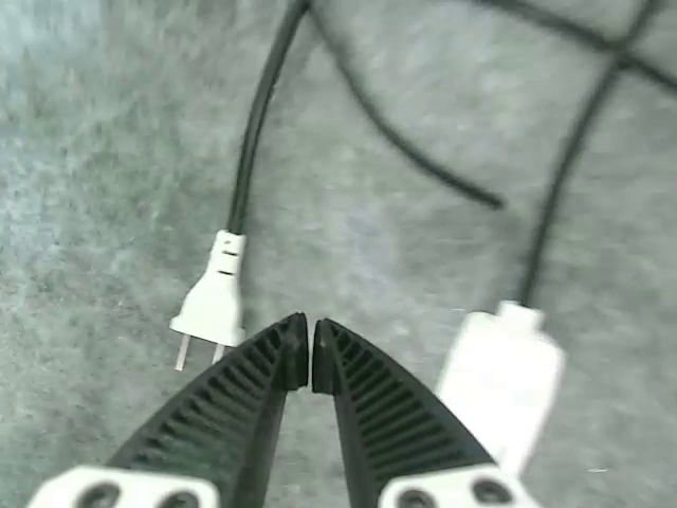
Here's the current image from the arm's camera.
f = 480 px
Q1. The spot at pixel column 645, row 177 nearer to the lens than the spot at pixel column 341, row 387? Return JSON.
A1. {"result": false}

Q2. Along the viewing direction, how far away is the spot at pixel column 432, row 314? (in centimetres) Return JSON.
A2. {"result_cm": 16.9}

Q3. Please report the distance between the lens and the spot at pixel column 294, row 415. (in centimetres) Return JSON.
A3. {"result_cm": 18.0}

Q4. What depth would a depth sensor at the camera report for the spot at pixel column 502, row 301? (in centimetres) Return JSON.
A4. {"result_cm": 16.6}

